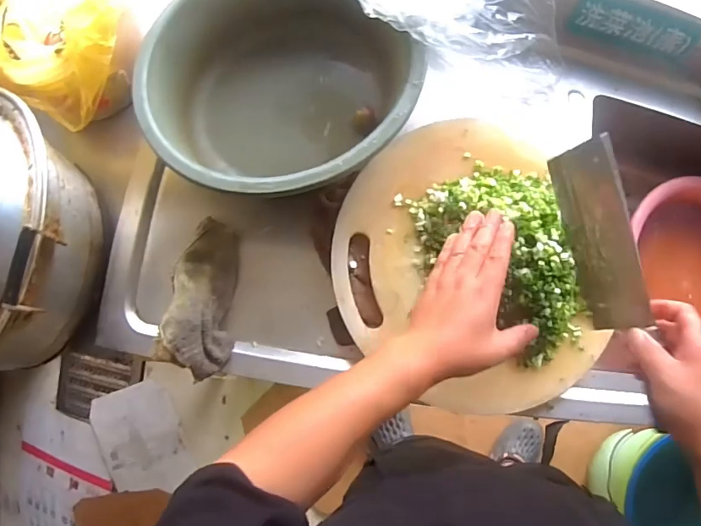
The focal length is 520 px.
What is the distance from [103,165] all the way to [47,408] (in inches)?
41.71

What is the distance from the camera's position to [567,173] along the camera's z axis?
489mm

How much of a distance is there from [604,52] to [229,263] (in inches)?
23.88

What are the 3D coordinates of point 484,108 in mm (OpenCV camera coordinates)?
(179, -215, 686)

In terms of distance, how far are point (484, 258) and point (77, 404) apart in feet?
4.486

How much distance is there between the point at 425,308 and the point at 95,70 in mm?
480

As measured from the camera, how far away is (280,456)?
0.365 meters

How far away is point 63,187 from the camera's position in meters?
0.561

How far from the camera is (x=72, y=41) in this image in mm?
508

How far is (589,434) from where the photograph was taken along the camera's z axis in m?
1.334

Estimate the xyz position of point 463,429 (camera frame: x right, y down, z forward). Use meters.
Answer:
(0.288, 0.437, 1.297)

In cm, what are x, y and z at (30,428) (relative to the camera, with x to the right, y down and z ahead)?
(-105.6, 50.0, 139.2)

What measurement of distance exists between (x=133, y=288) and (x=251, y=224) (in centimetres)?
18.1

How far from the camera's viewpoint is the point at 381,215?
62.4 centimetres

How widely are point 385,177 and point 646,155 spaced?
1553mm

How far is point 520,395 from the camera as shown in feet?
1.915

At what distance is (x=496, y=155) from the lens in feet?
2.094

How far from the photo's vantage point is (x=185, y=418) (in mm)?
1357
